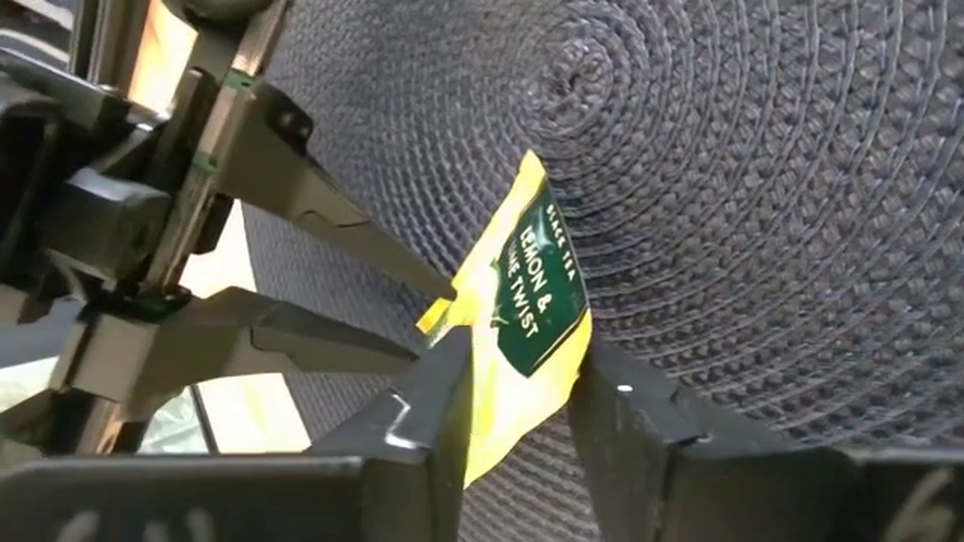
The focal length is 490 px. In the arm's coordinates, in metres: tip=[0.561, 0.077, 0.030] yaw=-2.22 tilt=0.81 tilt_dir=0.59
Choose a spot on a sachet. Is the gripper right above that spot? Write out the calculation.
Sachet: at (527, 301)
Going straight down, the gripper lands at: (525, 351)
Offset right in the picture ≈ 0.002 m
Offset up in the picture ≈ 0.011 m
Picture right, in the arm's axes = (cos(yaw), sin(yaw)) = (cos(-2.22), sin(-2.22)) = (-0.605, -0.797)
Picture up, in the arm's axes = (-sin(yaw), cos(yaw)) = (0.797, -0.605)
Move = offset right × picture right + offset up × picture up = 0.002 × (-0.605, -0.797) + 0.011 × (0.797, -0.605) = (0.008, -0.008) m
New position = tip + move = (0.561, 0.077) + (0.008, -0.008) = (0.569, 0.069) m
Distance to move = √(0.008² + (-0.008)²) = 0.011 m
Lined up (within 0.02 m)? 0.011 < 0.02, so yes
